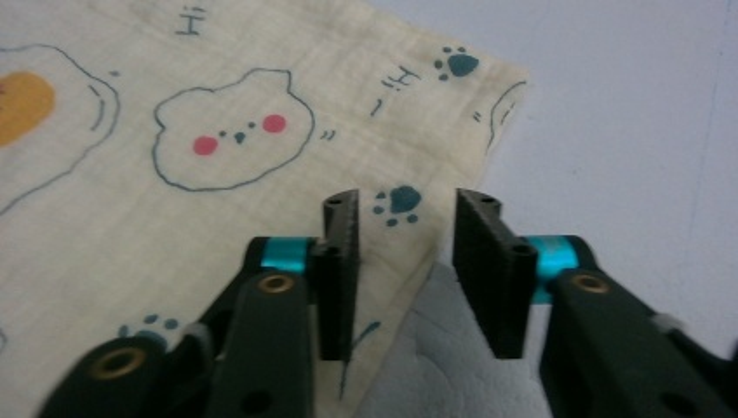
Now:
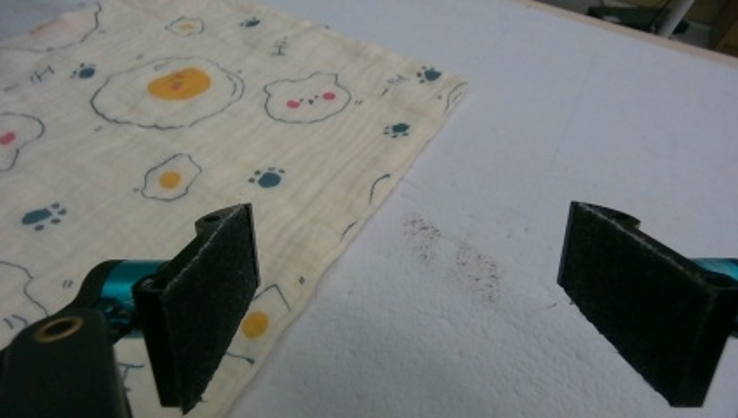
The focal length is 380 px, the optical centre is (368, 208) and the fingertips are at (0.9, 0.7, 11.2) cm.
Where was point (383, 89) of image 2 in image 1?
[373, 100]
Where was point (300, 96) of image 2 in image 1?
[220, 126]
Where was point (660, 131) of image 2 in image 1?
out of view
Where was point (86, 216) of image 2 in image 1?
out of view
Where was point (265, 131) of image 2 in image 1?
[149, 217]
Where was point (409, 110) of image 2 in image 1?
[423, 149]
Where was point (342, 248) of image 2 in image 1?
out of view
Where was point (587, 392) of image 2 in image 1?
out of view
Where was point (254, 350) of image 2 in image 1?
out of view
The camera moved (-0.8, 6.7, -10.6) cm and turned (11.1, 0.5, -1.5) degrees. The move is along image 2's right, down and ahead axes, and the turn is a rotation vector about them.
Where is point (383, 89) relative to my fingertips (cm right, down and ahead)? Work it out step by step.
Same point in image 1: (373, 100)
Lens distortion: small
Corrected for the turn = (373, 100) rotated by (-11.1, -0.5, 1.5) degrees = (371, 176)
Parallax in y = 176 - 89 = 87 px
Pixels from centre = 176 - 208 = -32 px
Depth = (focal length × move down - pixels from centre × move ahead) / parallax = (380 × 6.7 - (-32) × (-10.6)) / 87 = (2546 - 339.2) / 87 = 2206.8 / 87 = 25.4 cm
Right of the camera = (x - centre x) × depth / focal length = (383 - 368) × 25.4 / 380 = 1.0 cm
Down from the camera = (y - centre y) × depth / focal length = (89 - 208) × 25.4 / 380 = -8.0 cm
From the fingertips = (right, down, depth) - fingertips = (1.0, -8.0, 25.4) - (0.9, 0.7, 11.2) = (0.1, -8.7, 14.2) cm
Between the fingers? no
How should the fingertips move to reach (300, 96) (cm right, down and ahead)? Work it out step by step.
Same point in image 1: (220, 126)
Lens distortion: small
Corrected for the turn = (220, 126) rotated by (-11.1, -0.5, 1.5) degrees = (221, 197)
Parallax in y = 197 - 96 = 101 px
Pixels from centre = 197 - 208 = -11 px
Depth = (focal length × move down - pixels from centre × move ahead) / parallax = (380 × 6.7 - (-11) × (-10.6)) / 101 = (2546 - 116.6) / 101 = 2429.4 / 101 = 24.1 cm
Right of the camera = (x - centre x) × depth / focal length = (300 - 368) × 24.1 / 380 = -4.3 cm
Down from the camera = (y - centre y) × depth / focal length = (96 - 208) × 24.1 / 380 = -7.1 cm
From the fingertips = (right, down, depth) - fingertips = (-4.3, -7.1, 24.1) - (0.9, 0.7, 11.2) = (-5.2, -7.8, 12.9) cm
Between the fingers? no
